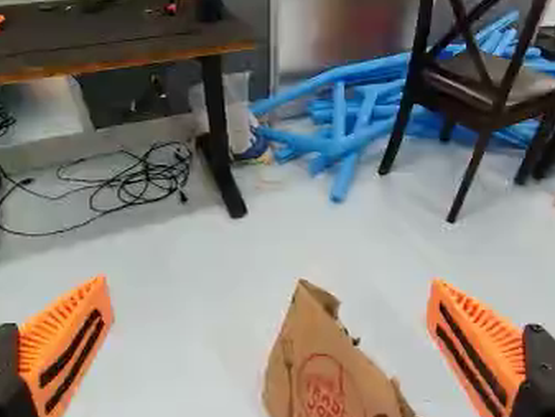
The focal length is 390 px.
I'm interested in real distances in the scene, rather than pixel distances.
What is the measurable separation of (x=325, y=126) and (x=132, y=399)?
1.431m

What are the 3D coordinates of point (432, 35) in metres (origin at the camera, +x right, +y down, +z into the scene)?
(0.801, -0.895, 2.031)

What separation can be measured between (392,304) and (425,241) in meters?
0.321

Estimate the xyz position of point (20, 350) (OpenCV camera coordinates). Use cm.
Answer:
(-8.5, 4.7, 12.8)

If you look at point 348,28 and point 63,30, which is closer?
point 63,30

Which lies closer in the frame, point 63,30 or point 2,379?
point 2,379

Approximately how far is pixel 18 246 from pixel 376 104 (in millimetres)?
1577

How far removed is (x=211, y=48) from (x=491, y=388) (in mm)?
1057

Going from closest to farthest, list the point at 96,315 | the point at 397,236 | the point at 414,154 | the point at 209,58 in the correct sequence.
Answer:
the point at 96,315 < the point at 209,58 < the point at 397,236 < the point at 414,154

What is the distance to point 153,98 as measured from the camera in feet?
5.462

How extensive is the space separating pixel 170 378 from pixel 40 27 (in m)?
1.044

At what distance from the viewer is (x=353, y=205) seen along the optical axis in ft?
5.051

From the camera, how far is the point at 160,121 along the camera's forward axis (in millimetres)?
1770

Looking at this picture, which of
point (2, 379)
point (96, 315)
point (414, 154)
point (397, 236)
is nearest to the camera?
point (2, 379)

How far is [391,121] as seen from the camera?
1.687 meters

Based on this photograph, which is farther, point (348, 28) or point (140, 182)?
point (348, 28)

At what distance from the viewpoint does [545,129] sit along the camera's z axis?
1489 millimetres

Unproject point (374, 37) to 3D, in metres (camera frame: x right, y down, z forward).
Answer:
(0.480, -0.846, 1.937)

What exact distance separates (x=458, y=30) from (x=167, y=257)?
3.779 feet

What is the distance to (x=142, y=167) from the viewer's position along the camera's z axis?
5.546ft

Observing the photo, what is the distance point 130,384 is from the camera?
3.265 ft

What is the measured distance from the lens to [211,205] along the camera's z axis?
59.86 inches

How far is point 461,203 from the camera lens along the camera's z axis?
142.4 centimetres
